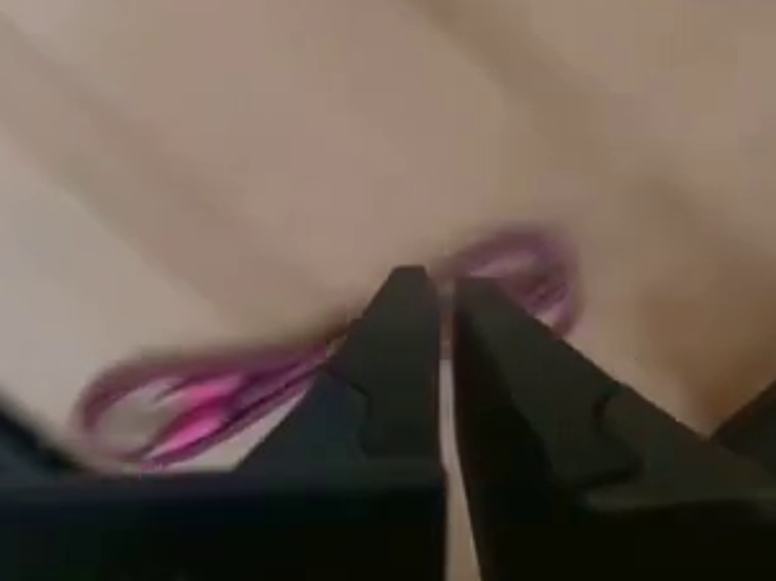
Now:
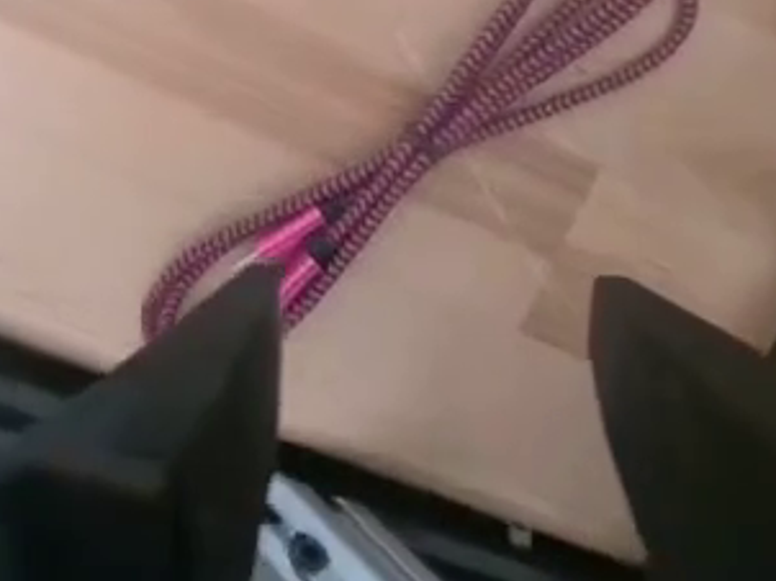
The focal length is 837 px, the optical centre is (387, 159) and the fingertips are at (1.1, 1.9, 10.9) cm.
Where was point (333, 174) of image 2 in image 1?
[254, 350]
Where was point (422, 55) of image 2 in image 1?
[348, 275]
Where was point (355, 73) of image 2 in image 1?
[295, 279]
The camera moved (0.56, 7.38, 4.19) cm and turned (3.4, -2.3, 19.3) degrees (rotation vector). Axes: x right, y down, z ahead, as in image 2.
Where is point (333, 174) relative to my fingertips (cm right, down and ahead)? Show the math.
Same point in image 1: (254, 350)
Lens distortion: small
Corrected for the turn = (254, 350) rotated by (-3.4, 2.3, -19.3) degrees = (365, 430)
Disparity in y = 430 - 174 = 256 px
Pixels from centre = 430 - 159 = 271 px
Depth = (focal length · move down - pixels from centre · move ahead) / disparity = (837 · 7.38 - 271 · 4.19) / 256 = (6177.06 - 1135.49) / 256 = 5041.57 / 256 = 19.7 cm
Right of the camera = (x - centre x) · depth / focal length = (333 - 387) · 19.7 / 837 = -1.3 cm
Down from the camera = (y - centre y) · depth / focal length = (174 - 159) · 19.7 / 837 = 0.4 cm
Offset = (right, down, depth) - fingertips = (-1.3, 0.4, 19.7) - (1.1, 1.9, 10.9) = (-2.4, -1.5, 8.8) cm
Between the fingers? no
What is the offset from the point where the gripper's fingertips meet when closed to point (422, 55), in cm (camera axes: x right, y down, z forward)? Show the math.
Same point in image 1: (348, 275)
Lens distortion: small
Corrected for the turn = (348, 275) rotated by (-3.4, 2.3, -19.3) degrees = (430, 326)
Disparity in y = 326 - 55 = 271 px
Pixels from centre = 326 - 159 = 167 px
Depth = (focal length · move down - pixels from centre · move ahead) / disparity = (837 · 7.38 - 167 · 4.19) / 271 = (6177.06 - 699.73) / 271 = 5477.33 / 271 = 20.2 cm
Right of the camera = (x - centre x) · depth / focal length = (422 - 387) · 20.2 / 837 = 0.8 cm
Down from the camera = (y - centre y) · depth / focal length = (55 - 159) · 20.2 / 837 = -2.5 cm
Offset = (right, down, depth) - fingertips = (0.8, -2.5, 20.2) - (1.1, 1.9, 10.9) = (-0.3, -4.4, 9.3) cm
Between the fingers? no
